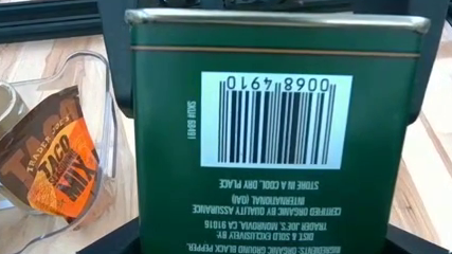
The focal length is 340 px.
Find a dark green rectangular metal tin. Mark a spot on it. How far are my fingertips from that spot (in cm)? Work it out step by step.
Where the fingertips would meet: pixel (255, 223), depth ≈ 11.0 cm
Dark green rectangular metal tin: pixel (190, 42), depth ≈ 6.2 cm
Ahead = object depth - fingertip depth = 6.2 - 11.0 = -4.8 cm
Right of the fingertips ≈ -1.6 cm
Down from the fingertips ≈ -4.1 cm
Straight-line distance = √(ahead² + right² + down²) = √((-4.8)² + (-1.6)² + (-4.1)²) = 6.5 cm
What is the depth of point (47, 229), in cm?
30.8
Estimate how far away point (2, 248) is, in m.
0.300
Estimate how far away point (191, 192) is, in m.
0.072
